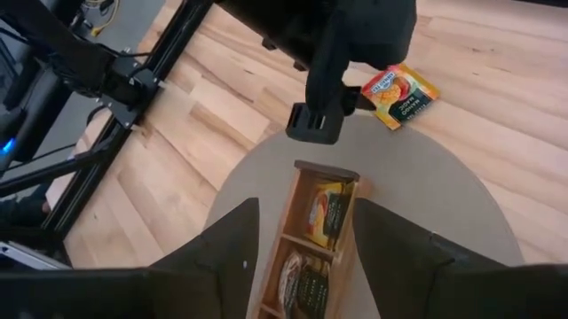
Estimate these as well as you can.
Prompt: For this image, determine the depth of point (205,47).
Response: about 56.4 centimetres

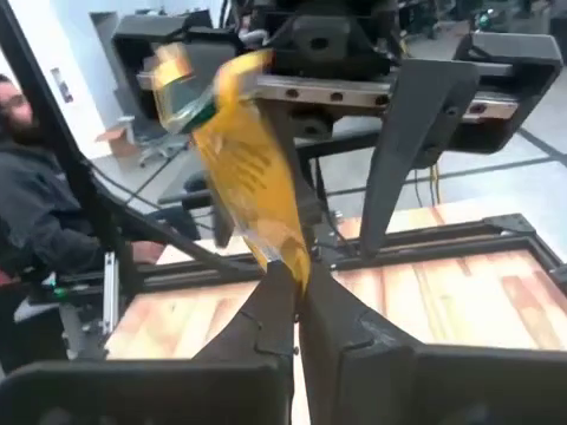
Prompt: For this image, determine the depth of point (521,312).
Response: about 53.5 centimetres

